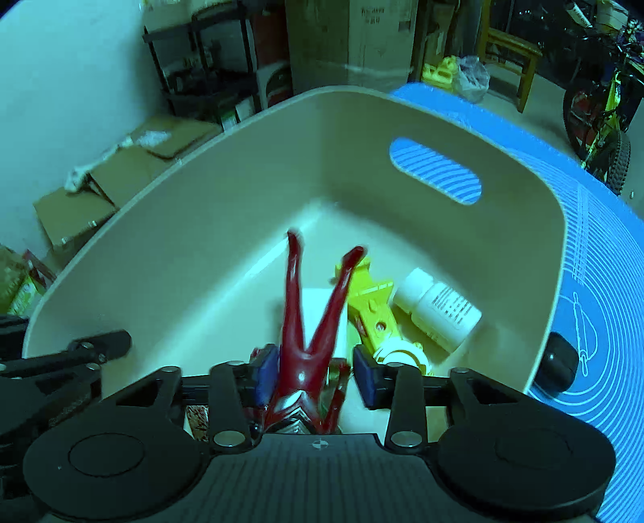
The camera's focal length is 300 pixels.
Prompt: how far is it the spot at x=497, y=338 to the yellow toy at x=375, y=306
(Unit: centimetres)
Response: ~9.0 centimetres

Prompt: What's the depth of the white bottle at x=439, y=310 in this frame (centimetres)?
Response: ~19.6 centimetres

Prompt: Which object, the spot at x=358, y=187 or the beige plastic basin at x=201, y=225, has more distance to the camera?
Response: the spot at x=358, y=187

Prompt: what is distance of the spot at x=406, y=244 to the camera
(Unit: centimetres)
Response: ~26.7 centimetres

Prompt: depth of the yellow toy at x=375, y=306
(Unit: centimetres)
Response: ~21.5 centimetres

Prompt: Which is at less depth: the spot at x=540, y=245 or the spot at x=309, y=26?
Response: the spot at x=540, y=245

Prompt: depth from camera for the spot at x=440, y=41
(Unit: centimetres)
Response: ~101.5 centimetres

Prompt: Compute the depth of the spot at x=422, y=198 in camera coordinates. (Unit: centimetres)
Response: ~23.7 centimetres

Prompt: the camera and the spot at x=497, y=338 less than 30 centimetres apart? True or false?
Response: true

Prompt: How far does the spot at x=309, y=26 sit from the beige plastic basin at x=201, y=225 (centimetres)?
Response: ~84.1 centimetres

